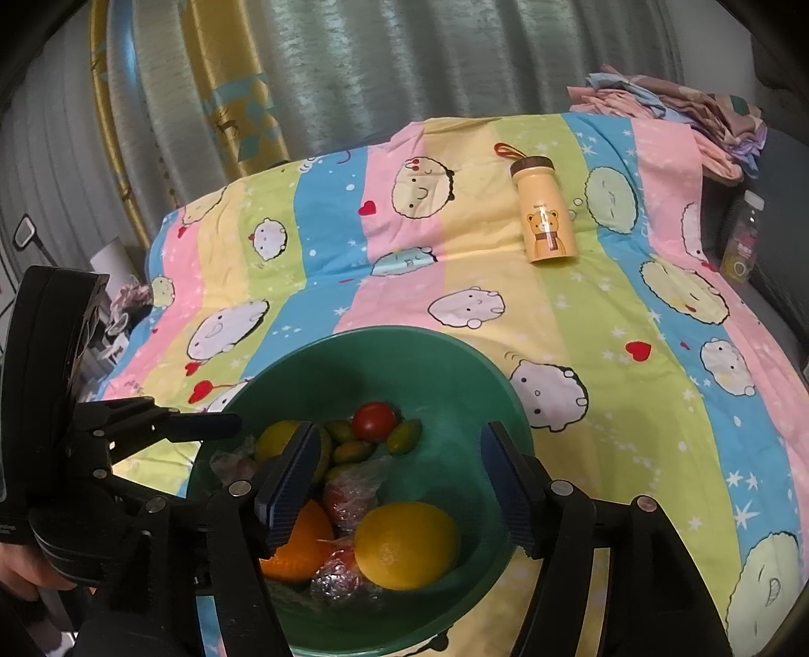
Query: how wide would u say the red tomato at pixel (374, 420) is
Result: About 3.1 centimeters.
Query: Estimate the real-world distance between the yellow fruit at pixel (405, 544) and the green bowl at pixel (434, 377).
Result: 11.4 centimeters
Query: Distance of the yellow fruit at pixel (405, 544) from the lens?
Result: Estimated at 13.0 centimeters.
